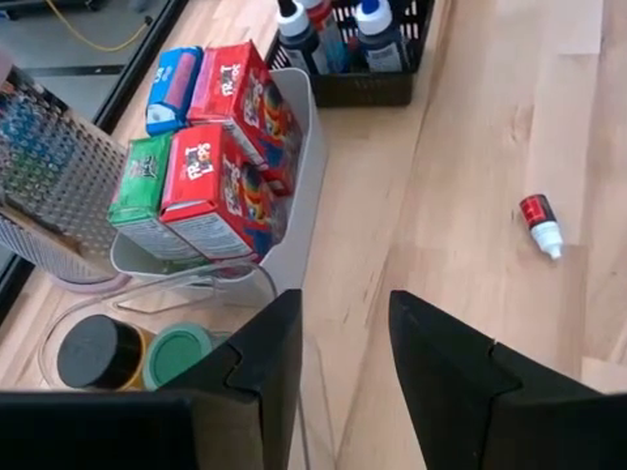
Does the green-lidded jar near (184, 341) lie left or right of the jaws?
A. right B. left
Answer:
B
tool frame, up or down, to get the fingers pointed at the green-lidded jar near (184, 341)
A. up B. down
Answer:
B
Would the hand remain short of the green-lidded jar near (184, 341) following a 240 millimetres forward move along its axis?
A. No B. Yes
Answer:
A
